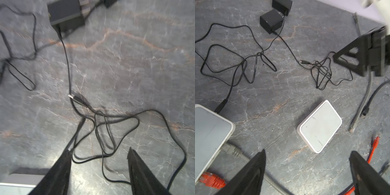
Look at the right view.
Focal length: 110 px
Which is the far one, the small white switch near [320, 125] or the loose barrel plug near [304, 61]?
the loose barrel plug
depth from camera for the surface at [195, 18]
257 millimeters
Can you see whether the surface at [380, 160] or the surface at [272, 149] is farther from the camera?
the surface at [380, 160]
How do the surface at [270, 92] and the surface at [378, 183] compare, which is closer to the camera?
the surface at [378, 183]
